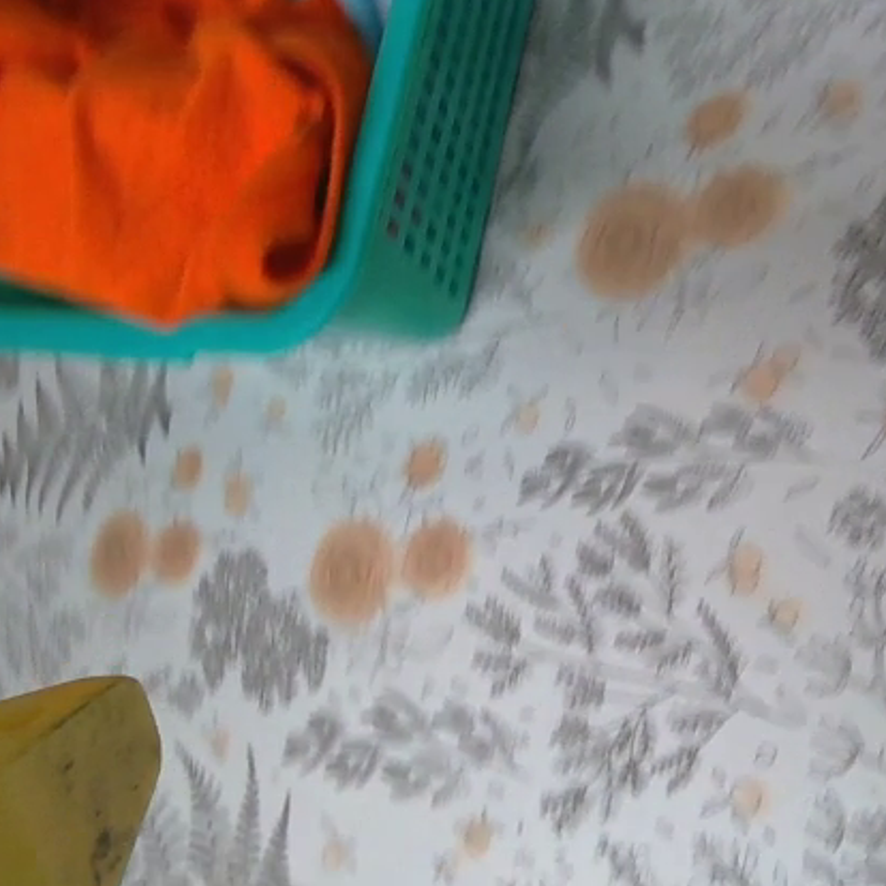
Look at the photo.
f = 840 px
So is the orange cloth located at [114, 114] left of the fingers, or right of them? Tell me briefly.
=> From what I can see, left.
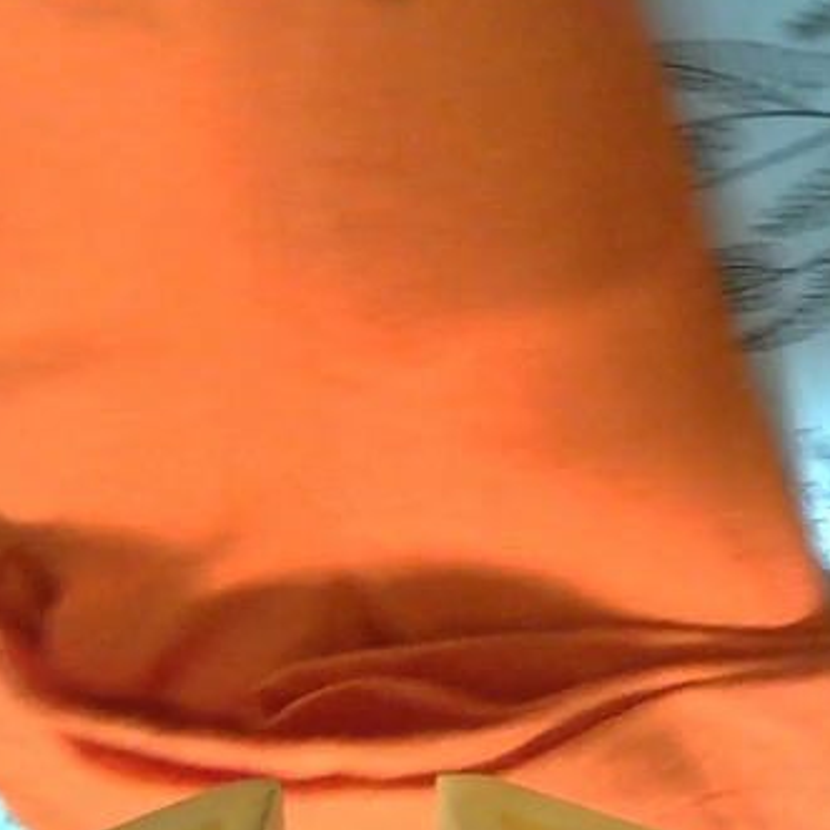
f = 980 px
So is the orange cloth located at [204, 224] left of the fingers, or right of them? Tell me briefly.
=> From what I can see, left.
